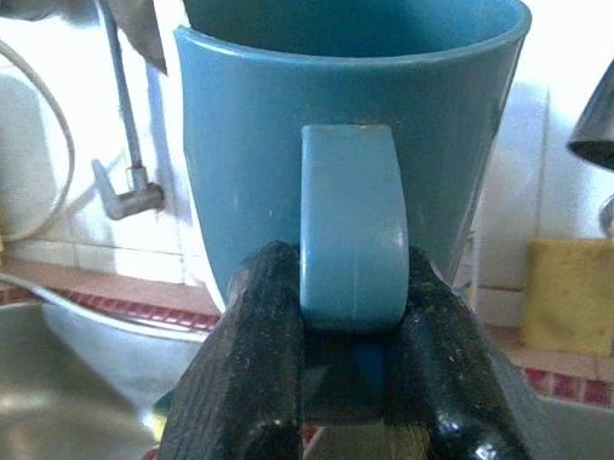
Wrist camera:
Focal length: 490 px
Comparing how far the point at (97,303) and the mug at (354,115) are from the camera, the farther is the point at (97,303).
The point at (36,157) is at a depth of 645 millimetres.
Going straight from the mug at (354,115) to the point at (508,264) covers 381 millimetres.
